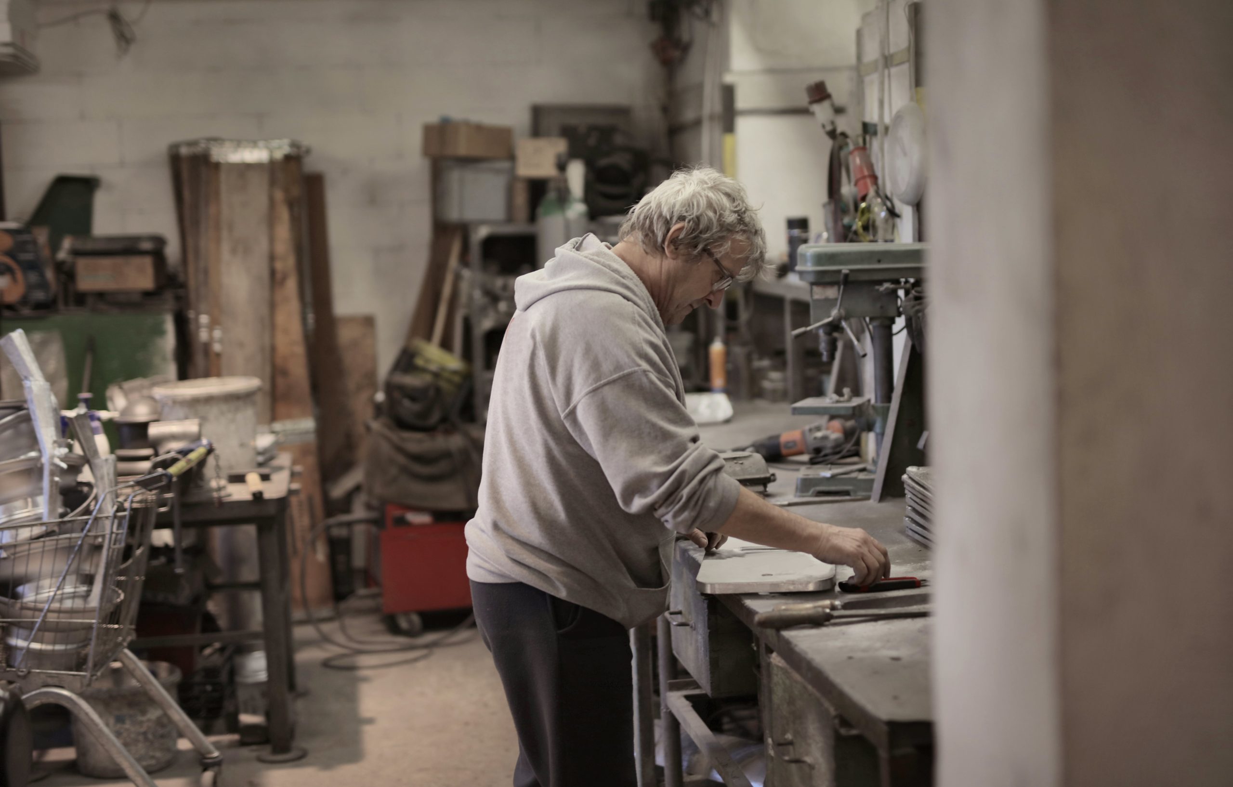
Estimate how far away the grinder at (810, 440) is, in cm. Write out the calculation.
Endpoints: (750, 449), (857, 422)
Physical size ≈ 28.3 cm
Size in pixels = √((857 − 750)² + (449 − 422)²) = 110 px
Focal length ≈ 1120 px
Distance from the camera = focal length × physical size / size in pixels = 1120 × 28.3 / 110 = 288.1 cm
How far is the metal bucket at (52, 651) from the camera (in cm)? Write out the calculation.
Endpoints: (5, 642), (89, 648)
Physical size ≈ 19.1 cm
Size in pixels = √((89 − 5)² + (648 − 642)²) = 84 px
Distance from the camera = focal length × physical size / size in pixels = 1120 × 19.1 / 84 = 254.7 cm
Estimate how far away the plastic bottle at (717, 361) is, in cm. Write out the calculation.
Endpoints: (717, 337), (718, 391)
Physical size ≈ 19.9 cm
Size in pixels = √((718 − 717)² + (391 − 337)²) = 54 px
Distance from the camera = focal length × physical size / size in pixels = 1120 × 19.9 / 54 = 412.7 cm
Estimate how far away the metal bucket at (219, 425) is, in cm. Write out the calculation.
Endpoints: (152, 388), (260, 388)
Physical size ≈ 34.1 cm
Size in pixels = 260 − 152 = 108 px
Distance from the camera = focal length × physical size / size in pixels = 1120 × 34.1 / 108 = 353.6 cm
